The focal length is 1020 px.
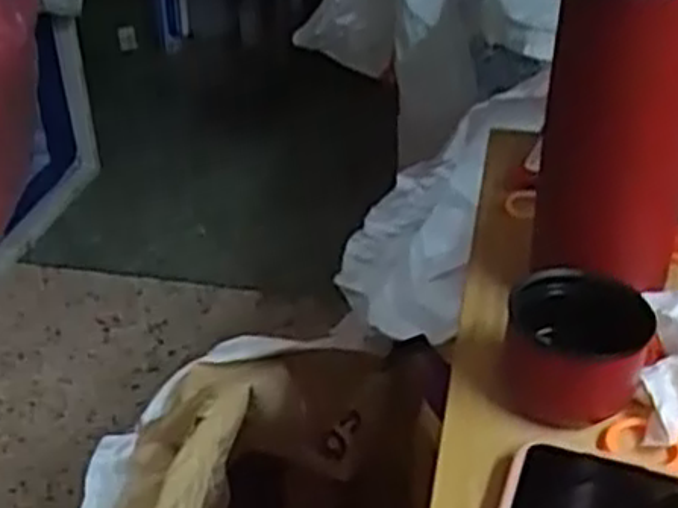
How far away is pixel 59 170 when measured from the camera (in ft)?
6.82

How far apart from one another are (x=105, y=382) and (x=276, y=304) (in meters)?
0.33

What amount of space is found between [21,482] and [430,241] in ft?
2.23

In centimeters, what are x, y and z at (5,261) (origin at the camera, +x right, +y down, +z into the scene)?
(-62.2, 1.4, 185.0)

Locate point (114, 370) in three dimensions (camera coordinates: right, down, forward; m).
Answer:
(-0.368, 0.192, 1.643)

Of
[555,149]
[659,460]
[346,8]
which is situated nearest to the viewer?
[659,460]

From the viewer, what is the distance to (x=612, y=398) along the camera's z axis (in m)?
0.48

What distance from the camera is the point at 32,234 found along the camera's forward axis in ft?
6.28

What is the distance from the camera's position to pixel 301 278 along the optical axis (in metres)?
1.75

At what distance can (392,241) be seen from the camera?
1.14 meters

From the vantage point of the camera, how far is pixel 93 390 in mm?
1564

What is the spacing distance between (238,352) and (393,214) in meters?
0.39

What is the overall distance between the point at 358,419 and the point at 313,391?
48mm

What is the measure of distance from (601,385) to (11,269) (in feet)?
4.89

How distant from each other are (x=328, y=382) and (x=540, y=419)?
34.2 centimetres

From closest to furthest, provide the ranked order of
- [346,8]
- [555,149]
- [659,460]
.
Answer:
[659,460] → [555,149] → [346,8]

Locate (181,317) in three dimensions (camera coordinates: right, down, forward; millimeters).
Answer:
(-267, 108, 1705)

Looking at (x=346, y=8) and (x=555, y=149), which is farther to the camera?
(x=346, y=8)

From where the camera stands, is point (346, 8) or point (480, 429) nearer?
point (480, 429)

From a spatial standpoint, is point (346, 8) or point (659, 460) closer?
point (659, 460)

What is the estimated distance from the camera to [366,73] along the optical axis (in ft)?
5.53

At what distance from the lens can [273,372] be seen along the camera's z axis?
30.64 inches

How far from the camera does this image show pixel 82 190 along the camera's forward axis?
219.3 centimetres
